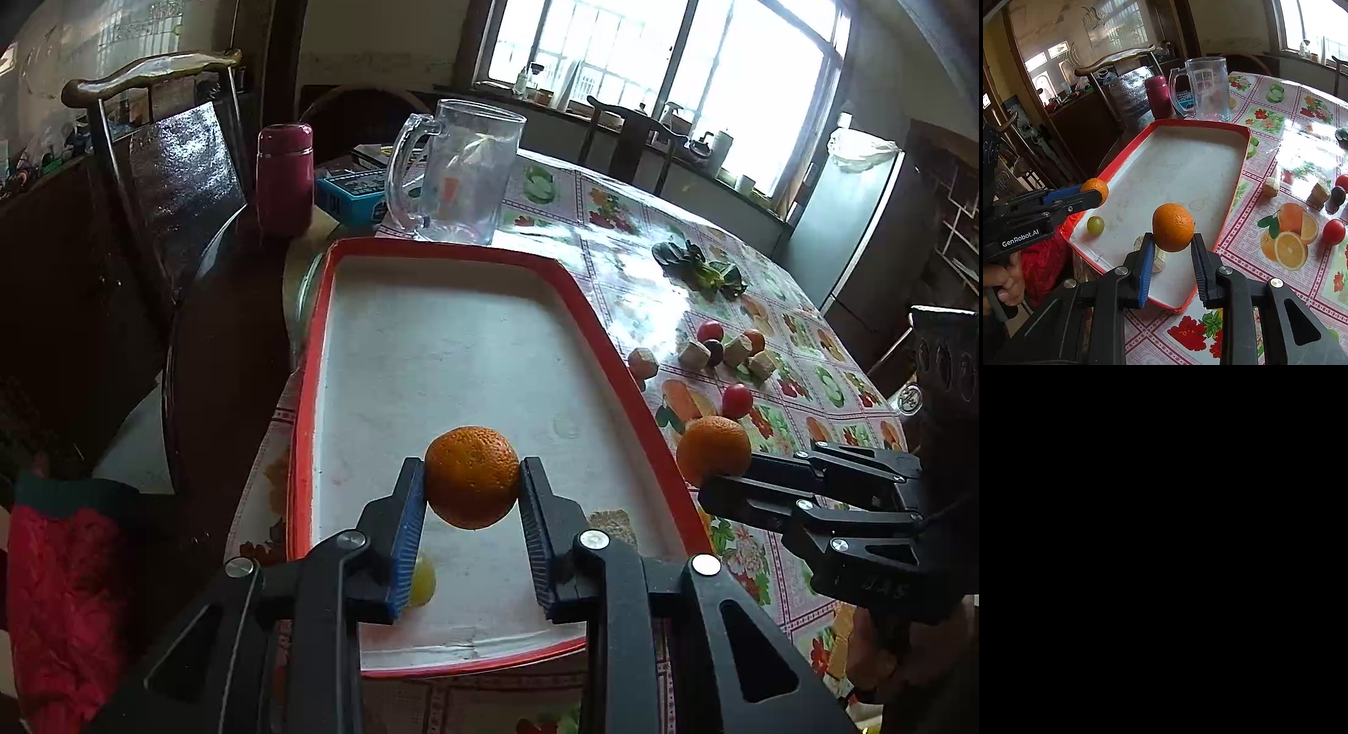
<question>What's the as-the-crow-flies distance from the flowered tablecloth located at <1307, 118> to the magenta flask located at <1157, 97>? Round it.</question>
<answer>As the crow flies, the flowered tablecloth located at <1307, 118> to the magenta flask located at <1157, 97> is 41 centimetres.</answer>
<question>Tell me the distance between the camera and the flowered tablecloth located at <1307, 118>. Round it.</question>
<answer>The flowered tablecloth located at <1307, 118> appears at a camera distance of 28 centimetres.</answer>
<question>How much distance separates the camera from the surface at <1060, 222>? Round it.</question>
<answer>The camera's distance to the surface at <1060, 222> comes out to 13 centimetres.</answer>
